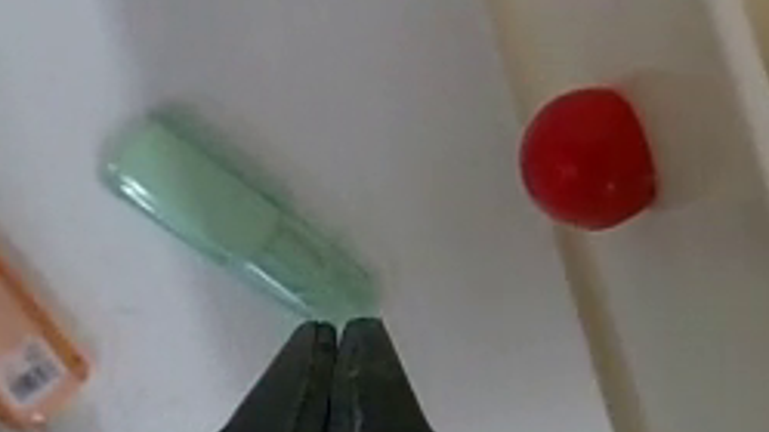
- Edge to edge, how wide is the red knob located at column 582, row 158? Answer in centimeters. Just the number.
= 1.7
- How far is the red knob located at column 582, row 158 from me, looking through this camera? Answer in centimeters. Just the number.
= 15.9
